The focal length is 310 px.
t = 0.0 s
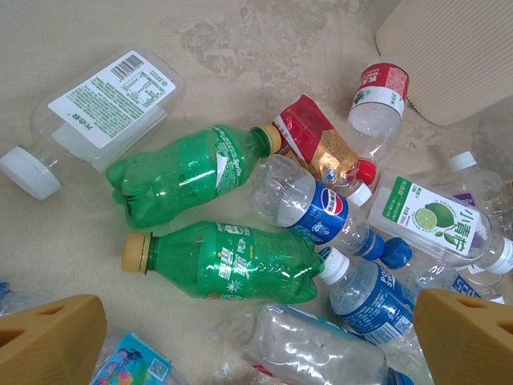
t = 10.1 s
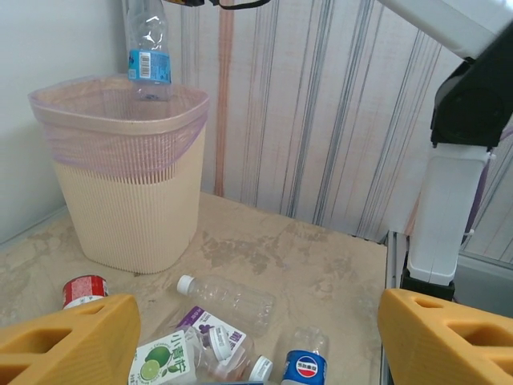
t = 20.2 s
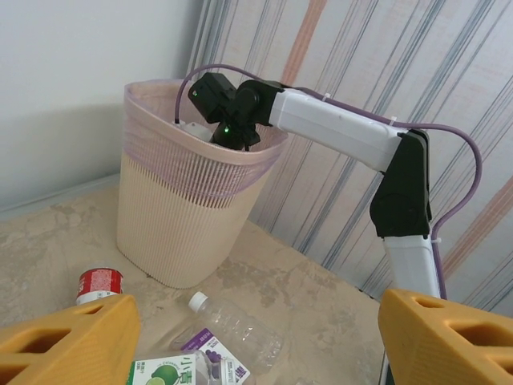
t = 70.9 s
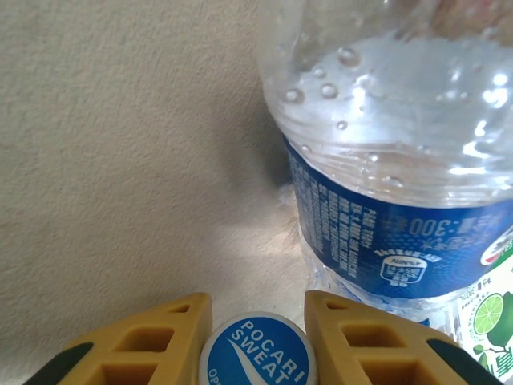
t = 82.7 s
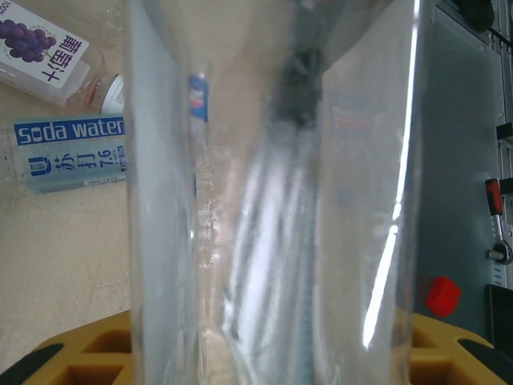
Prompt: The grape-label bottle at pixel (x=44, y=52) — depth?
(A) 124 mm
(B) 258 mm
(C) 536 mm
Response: B

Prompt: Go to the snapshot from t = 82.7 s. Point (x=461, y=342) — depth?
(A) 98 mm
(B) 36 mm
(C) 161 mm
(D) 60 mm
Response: D

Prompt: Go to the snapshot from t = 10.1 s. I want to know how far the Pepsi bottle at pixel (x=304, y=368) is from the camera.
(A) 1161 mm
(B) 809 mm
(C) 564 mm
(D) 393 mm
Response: D

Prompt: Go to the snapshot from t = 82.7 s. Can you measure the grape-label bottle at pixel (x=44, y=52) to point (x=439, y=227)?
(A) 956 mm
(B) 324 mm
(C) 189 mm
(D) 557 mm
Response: D

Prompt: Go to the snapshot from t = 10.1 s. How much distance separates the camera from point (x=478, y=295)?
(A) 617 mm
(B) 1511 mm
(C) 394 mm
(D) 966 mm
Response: A

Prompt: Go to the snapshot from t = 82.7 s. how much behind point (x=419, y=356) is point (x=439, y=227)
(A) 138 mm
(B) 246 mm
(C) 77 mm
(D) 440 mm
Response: D

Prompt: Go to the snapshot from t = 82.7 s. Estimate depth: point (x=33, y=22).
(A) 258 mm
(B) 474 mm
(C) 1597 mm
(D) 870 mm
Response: A

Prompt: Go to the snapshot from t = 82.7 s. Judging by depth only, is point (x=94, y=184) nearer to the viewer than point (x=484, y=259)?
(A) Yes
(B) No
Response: A

